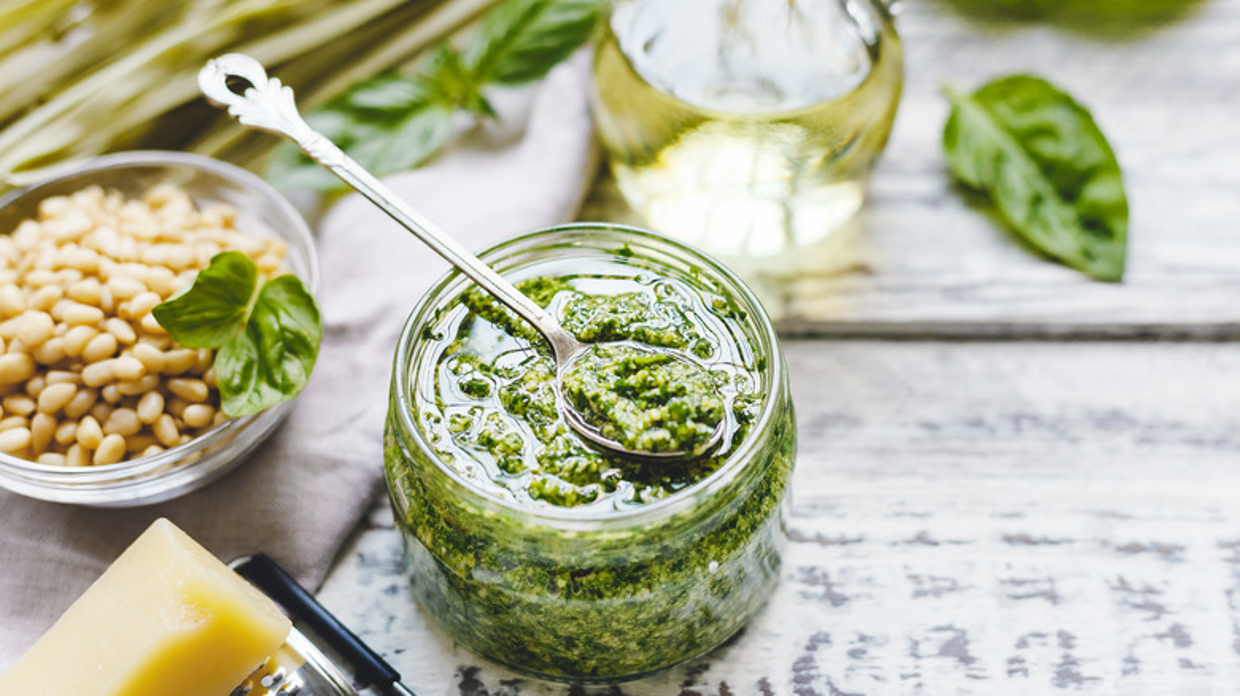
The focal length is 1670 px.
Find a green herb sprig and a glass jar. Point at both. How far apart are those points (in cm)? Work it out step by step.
Green herb sprig: at (1042, 170), depth ≈ 42.7 cm
Glass jar: at (589, 552), depth ≈ 31.5 cm
Difference across the image ≈ 14.2 cm
Depth difference = 42.7 - 31.5 = 11.2 cm
Total distance = √(difference across the image² + depth difference²) = √(14.2² + 11.2²) = 18.1 cm
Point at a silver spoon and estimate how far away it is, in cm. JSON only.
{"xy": [318, 148], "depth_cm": 35.0}
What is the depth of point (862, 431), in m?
0.40
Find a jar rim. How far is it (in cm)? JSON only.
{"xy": [568, 512], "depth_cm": 31.0}
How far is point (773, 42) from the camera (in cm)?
39.0
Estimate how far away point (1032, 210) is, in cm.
42.5
